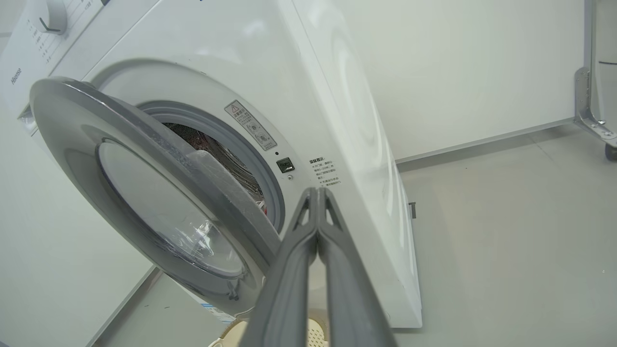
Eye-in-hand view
Could you estimate how far the point at (x=280, y=63) is from the camera?
Answer:
About 26.5 centimetres.
Could you estimate how far the point at (x=239, y=48) is from the camera?
Answer:
About 26.6 centimetres.
Could you estimate how far the point at (x=108, y=291) is from the camera?
Answer:
About 103.9 centimetres.
Could you estimate how far the point at (x=516, y=206) is from the camera?
Answer:
About 66.8 centimetres.
Could you estimate how far the point at (x=486, y=334) is from the camera?
Answer:
About 46.2 centimetres.
